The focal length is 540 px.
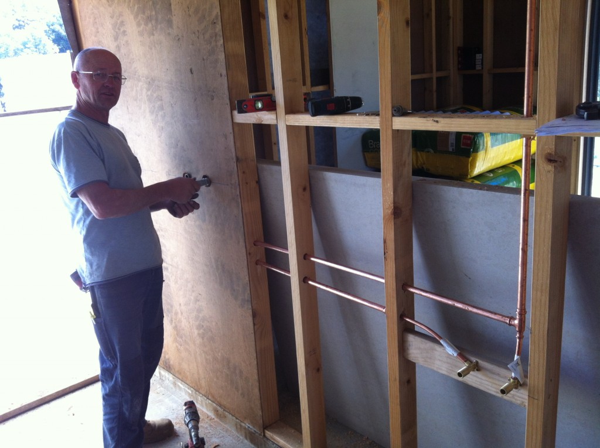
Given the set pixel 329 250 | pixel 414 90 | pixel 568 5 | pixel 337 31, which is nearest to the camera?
pixel 568 5

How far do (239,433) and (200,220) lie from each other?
0.97 metres

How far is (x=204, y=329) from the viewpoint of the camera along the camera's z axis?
247 centimetres

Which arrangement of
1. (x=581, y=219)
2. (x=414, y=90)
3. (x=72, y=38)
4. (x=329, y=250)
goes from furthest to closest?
(x=414, y=90)
(x=72, y=38)
(x=329, y=250)
(x=581, y=219)

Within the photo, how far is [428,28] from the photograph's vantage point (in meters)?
4.43

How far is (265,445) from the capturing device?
2252mm

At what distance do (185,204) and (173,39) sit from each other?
64 cm

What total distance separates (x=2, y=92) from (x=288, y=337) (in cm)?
175

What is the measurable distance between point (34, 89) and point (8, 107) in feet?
0.50

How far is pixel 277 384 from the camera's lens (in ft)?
8.50

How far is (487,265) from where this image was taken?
144cm

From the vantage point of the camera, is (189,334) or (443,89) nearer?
(189,334)

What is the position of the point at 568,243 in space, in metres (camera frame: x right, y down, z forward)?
(0.62, 0.04, 1.24)

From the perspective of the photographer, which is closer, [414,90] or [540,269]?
[540,269]

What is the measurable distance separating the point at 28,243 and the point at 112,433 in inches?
102

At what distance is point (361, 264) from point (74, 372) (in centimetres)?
202

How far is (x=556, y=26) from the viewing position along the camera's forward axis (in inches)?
40.0

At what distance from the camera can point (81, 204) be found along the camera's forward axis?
196cm

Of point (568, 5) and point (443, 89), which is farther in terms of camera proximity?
point (443, 89)

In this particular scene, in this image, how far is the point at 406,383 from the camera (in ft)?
5.15

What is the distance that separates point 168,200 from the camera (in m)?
2.13

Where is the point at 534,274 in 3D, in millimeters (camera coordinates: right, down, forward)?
(512, 111, 1174)

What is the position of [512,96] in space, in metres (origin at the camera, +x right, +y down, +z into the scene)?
(1.77, -1.06, 4.46)
